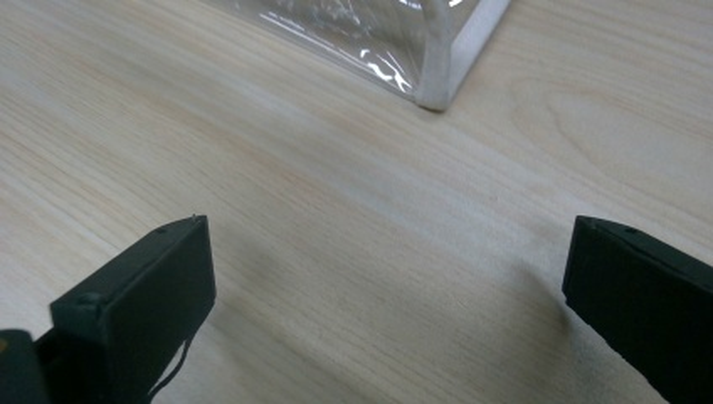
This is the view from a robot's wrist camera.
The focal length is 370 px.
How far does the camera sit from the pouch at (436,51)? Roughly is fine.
123 mm.
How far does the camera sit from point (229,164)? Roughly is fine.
119 mm.
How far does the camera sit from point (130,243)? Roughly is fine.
108 mm.
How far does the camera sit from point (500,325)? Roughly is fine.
97 mm.
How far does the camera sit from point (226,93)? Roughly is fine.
131 mm.
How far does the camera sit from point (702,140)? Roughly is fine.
120 mm.
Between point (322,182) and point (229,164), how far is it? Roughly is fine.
31 mm.
